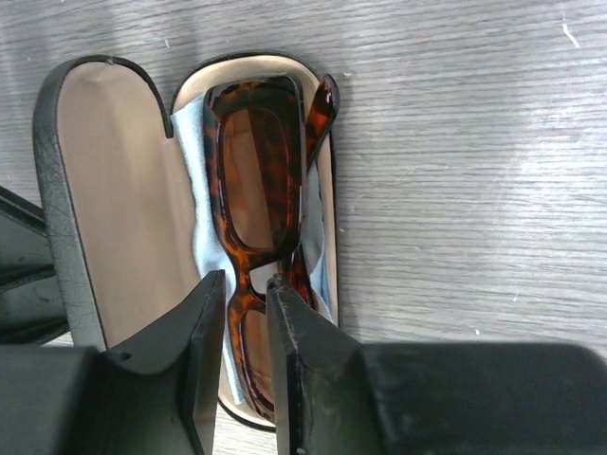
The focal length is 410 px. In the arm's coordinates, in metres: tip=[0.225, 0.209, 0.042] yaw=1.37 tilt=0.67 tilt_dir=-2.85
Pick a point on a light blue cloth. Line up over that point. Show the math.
Light blue cloth: pixel (212, 260)
Where the gripper would land: (242, 282)
Gap right in the image ≈ -0.012 m
Gap up in the image ≈ 0.008 m
Image right, in the arm's axes = (cos(yaw), sin(yaw)) = (cos(1.37), sin(1.37)) = (0.199, 0.980)
Image up, in the arm's axes = (-sin(yaw), cos(yaw)) = (-0.980, 0.199)
Move = gap right · image right + gap up · image up = -0.012 · (0.199, 0.980) + 0.008 · (-0.980, 0.199) = (-0.010, -0.010) m
Goal = tip + move = (0.225, 0.209) + (-0.010, -0.010) = (0.215, 0.199) m
Length of the move = √((-0.010)² + (-0.010)²) = 0.014 m
Already lined up (within 0.02 m)? 0.014 < 0.02, so yes
